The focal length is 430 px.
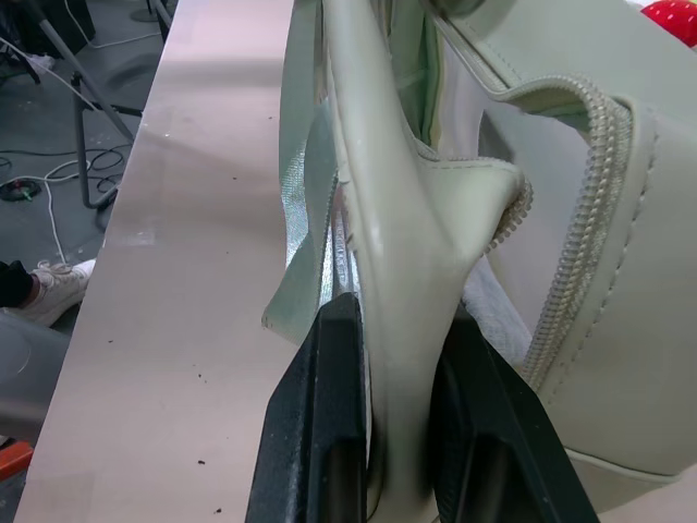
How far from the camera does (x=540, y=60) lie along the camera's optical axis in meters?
0.095

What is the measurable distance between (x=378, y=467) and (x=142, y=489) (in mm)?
143

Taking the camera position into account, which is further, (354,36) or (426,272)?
(354,36)

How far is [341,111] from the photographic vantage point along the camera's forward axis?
7.7 centimetres

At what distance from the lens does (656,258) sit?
2.56 inches

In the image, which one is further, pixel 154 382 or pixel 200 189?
pixel 200 189

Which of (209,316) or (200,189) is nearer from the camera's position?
(209,316)

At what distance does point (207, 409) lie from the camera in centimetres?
19.1

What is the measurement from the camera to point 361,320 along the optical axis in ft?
0.235

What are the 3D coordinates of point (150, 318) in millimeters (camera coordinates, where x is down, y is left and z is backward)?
(29, 100, -222)

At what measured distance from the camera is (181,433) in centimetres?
18.3

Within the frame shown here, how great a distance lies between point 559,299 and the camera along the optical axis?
0.223ft

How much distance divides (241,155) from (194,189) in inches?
2.08

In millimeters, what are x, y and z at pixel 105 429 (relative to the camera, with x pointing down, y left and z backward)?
(71, 102, -182)

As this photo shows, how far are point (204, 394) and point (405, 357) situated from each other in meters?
0.159

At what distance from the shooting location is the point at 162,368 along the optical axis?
0.667ft

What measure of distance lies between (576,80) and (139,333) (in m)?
0.214

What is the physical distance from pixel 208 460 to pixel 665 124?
18.3 centimetres

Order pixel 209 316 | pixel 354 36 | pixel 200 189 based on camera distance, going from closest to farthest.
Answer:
pixel 354 36 < pixel 209 316 < pixel 200 189

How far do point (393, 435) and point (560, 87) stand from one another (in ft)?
0.198

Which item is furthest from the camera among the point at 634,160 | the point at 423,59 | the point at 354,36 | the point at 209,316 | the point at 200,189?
the point at 200,189

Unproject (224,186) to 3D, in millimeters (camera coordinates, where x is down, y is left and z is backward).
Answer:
(-54, 85, -304)

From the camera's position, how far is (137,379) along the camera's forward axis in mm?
199
